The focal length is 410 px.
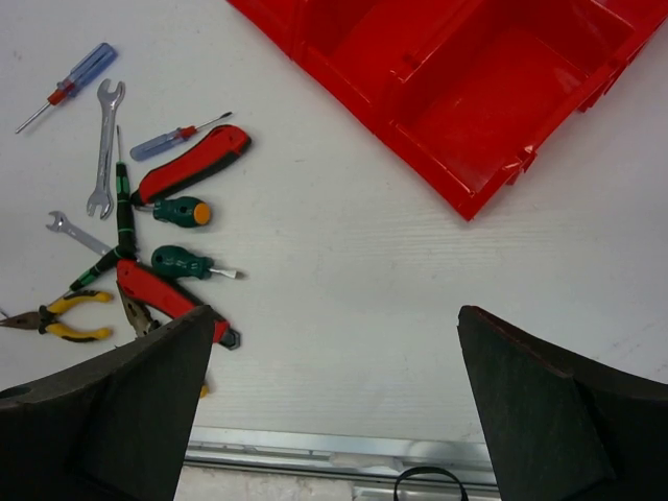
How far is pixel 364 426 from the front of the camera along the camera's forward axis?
0.38m

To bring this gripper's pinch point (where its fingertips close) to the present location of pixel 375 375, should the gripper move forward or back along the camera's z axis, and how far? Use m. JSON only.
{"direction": "forward", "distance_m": 0.233}

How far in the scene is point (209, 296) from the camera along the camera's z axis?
0.43 m

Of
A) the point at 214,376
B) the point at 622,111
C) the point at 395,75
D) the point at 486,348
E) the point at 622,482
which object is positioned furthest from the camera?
the point at 214,376

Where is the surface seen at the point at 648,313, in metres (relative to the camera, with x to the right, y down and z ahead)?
(0.256, 0.050, 0.335)

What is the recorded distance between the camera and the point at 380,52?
41.0 cm

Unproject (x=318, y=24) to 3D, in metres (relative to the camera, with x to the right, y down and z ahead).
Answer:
(-0.019, -0.214, 0.382)

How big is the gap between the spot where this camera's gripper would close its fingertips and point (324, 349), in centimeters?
25.7

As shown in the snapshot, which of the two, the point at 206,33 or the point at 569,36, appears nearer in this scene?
the point at 569,36

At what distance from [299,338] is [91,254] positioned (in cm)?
27.0

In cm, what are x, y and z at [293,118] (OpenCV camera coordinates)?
(-4.8, -14.1, 43.0)

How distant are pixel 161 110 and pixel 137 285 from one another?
20.4 cm

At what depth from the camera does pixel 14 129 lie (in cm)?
52.1

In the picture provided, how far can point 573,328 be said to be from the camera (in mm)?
347

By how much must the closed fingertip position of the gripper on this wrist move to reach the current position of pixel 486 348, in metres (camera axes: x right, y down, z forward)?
(0.046, 0.005, -0.028)

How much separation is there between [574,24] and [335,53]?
21.5 centimetres

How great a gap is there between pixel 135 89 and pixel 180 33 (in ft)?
0.28

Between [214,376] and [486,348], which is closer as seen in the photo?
[486,348]

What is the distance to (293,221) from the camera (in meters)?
0.42

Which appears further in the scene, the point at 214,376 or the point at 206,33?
the point at 206,33

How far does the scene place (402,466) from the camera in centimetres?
36.6

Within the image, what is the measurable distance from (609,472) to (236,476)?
401mm

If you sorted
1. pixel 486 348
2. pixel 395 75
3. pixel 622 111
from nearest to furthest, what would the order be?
pixel 486 348 < pixel 395 75 < pixel 622 111

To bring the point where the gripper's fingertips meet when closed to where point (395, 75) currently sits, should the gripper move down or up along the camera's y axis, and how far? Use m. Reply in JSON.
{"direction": "up", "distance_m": 0.166}

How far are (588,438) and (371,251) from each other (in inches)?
12.77

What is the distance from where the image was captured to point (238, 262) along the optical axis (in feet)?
1.40

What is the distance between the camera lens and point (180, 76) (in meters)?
0.47
